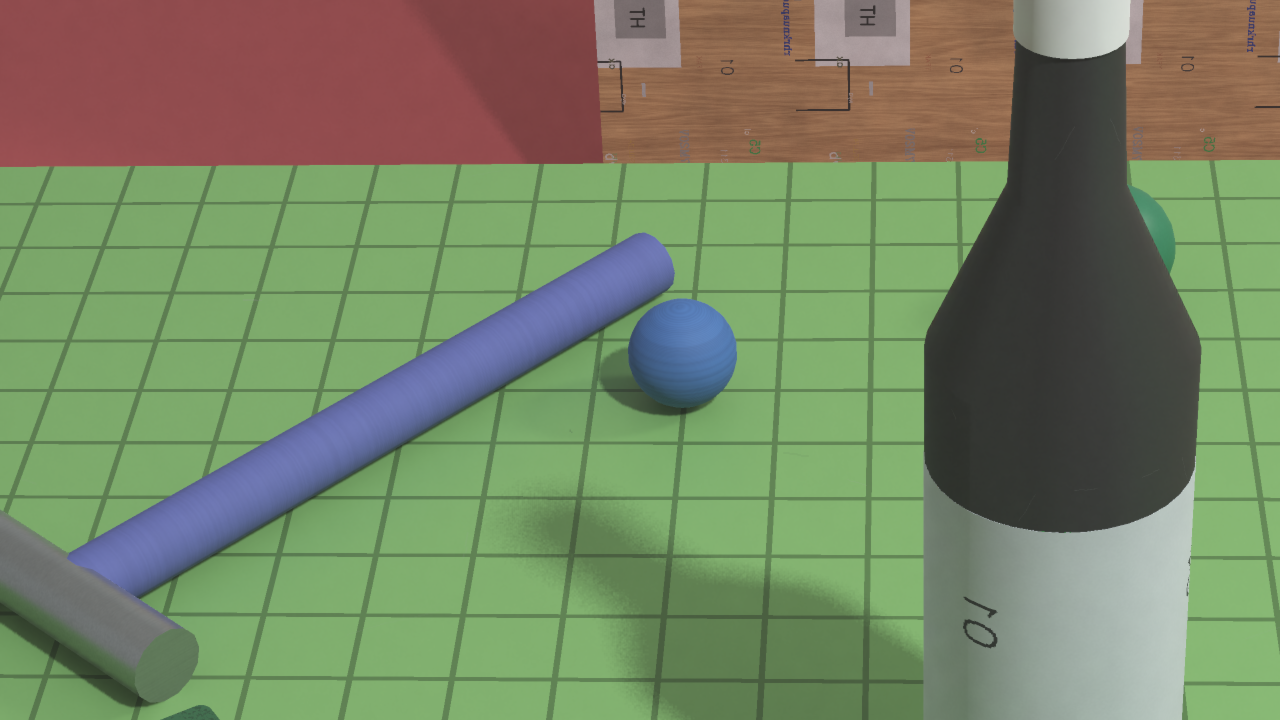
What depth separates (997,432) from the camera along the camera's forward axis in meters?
0.935

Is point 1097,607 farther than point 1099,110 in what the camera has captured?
Yes

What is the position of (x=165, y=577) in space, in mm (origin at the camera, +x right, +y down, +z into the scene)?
(-162, 74, 1184)

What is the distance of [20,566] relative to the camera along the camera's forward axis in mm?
1166

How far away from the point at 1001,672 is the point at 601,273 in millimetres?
367

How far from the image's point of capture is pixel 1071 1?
2.894 feet

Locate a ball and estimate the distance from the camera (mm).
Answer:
(682,353), 1245 mm

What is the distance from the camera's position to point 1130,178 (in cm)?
139.4

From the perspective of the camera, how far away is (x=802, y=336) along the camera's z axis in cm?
130.8

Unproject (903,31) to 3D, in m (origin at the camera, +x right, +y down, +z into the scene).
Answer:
(0.194, -0.242, 2.552)

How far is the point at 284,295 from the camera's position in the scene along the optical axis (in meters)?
1.348

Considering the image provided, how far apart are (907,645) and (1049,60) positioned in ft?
1.009

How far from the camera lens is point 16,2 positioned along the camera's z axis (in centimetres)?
312.4

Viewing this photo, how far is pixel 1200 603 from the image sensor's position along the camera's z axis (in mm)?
1161

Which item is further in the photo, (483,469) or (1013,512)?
(483,469)

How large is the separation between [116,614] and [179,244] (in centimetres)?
27.7

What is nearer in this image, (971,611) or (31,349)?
(971,611)

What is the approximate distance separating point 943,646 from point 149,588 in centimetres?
31.6
